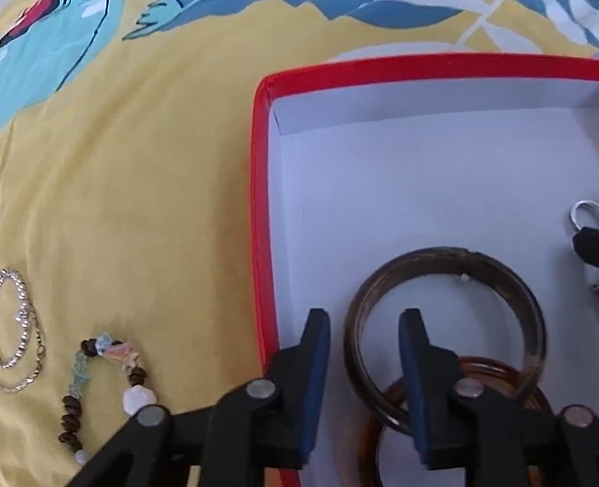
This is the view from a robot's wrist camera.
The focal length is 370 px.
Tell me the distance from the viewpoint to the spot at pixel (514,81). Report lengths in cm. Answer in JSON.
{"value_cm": 14.9}

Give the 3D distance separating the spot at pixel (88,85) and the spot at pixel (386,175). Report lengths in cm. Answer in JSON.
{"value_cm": 25.2}

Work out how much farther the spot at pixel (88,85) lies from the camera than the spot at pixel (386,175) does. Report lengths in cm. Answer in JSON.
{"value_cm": 8.3}

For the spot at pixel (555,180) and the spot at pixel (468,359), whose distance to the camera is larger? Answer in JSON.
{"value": "spot at pixel (555,180)"}

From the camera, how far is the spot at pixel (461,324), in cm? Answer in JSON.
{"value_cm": 13.0}

